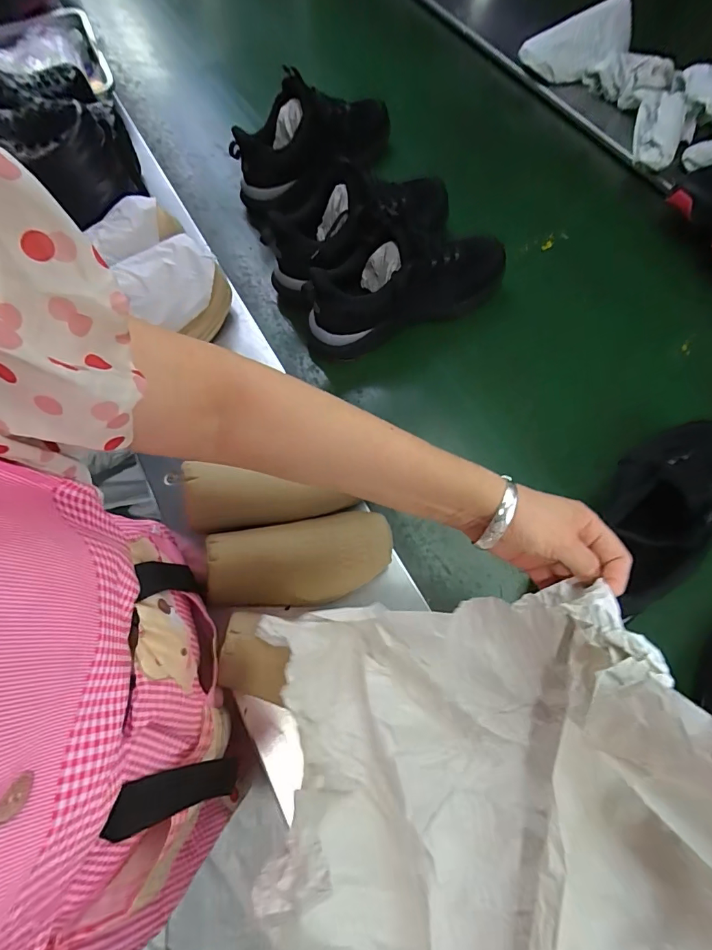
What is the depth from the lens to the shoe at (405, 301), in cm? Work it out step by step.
Edges: (307, 320), (503, 243)
Physical size across the view ≈ 30.7 cm
Size in the image = √((503 - 307)² + (320 - 243)²) = 211 px
Focal length ≈ 440 px
Distance from the camera = focal length · physical size / size in the image = 440 · 30.7 / 211 = 64.0 cm
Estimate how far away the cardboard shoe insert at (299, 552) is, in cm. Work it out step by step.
Edges: (206, 583), (392, 550)
Physical size across the view ≈ 21.3 cm
Size in the image = √((392 - 206)² + (583 - 550)²) = 189 px
Distance from the camera = focal length · physical size / size in the image = 440 · 21.3 / 189 = 49.6 cm
